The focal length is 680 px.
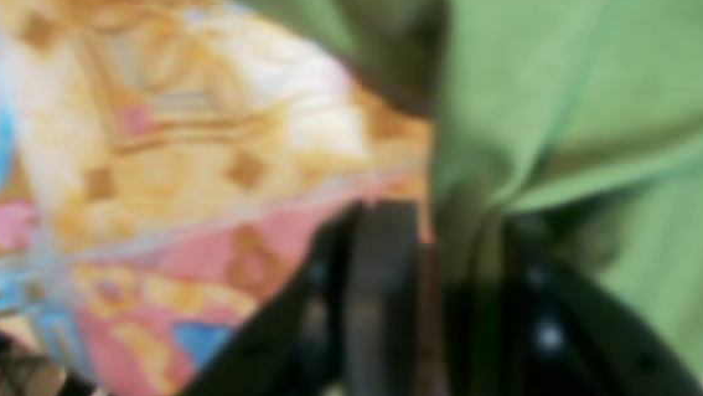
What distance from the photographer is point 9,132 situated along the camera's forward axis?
166 mm

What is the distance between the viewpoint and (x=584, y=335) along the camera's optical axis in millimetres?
82

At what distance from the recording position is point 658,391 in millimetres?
70

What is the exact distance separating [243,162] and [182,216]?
0.062 feet

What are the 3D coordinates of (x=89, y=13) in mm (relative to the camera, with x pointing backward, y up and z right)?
(-162, 38, -55)

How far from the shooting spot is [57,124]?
0.165 metres

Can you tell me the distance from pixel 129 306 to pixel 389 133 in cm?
7.3

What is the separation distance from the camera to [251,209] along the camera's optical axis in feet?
0.523

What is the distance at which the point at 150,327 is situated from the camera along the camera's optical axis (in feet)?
0.538

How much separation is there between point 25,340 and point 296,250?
6.9 centimetres

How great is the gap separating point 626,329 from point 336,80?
92mm

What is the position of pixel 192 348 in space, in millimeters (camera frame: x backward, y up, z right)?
(-162, -36, -37)

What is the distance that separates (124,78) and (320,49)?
0.144 feet

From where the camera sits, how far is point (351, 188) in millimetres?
156

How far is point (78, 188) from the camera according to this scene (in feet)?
0.541

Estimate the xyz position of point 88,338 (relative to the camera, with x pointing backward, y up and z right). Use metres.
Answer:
(-0.166, -0.034, -0.061)

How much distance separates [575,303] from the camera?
87mm

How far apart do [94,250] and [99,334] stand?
0.020 meters
